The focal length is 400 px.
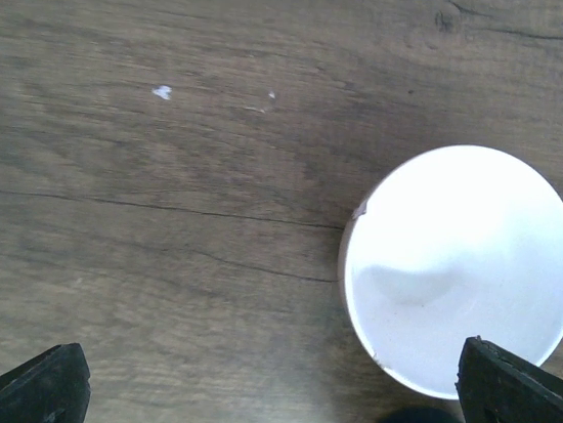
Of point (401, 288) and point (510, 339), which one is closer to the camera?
point (510, 339)

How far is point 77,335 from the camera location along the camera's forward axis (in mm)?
223

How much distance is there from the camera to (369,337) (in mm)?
183

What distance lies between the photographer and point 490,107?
0.258 m

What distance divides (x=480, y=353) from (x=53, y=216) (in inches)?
8.71

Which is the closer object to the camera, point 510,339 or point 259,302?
point 510,339

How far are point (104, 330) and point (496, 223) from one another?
0.744 feet

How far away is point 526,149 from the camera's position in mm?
261

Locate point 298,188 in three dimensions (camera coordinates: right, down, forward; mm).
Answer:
(10, -13, 241)

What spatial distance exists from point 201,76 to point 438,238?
0.555 ft

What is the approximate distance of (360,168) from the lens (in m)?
0.246

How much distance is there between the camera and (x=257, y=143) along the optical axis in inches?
9.37

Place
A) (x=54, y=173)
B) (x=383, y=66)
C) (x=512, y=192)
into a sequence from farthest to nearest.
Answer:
(x=383, y=66) > (x=54, y=173) > (x=512, y=192)

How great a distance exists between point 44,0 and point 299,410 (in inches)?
11.04

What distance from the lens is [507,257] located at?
0.723 feet

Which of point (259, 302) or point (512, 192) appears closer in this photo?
point (512, 192)

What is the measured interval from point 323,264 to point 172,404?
0.397ft

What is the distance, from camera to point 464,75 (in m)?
0.256

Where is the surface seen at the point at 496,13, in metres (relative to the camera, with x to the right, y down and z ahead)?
(0.137, -0.126, 0.259)

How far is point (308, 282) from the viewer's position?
241 mm

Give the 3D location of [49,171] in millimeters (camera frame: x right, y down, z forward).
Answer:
(-131, -23, 222)

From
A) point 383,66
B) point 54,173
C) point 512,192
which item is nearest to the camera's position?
point 512,192

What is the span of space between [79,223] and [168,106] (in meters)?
0.084
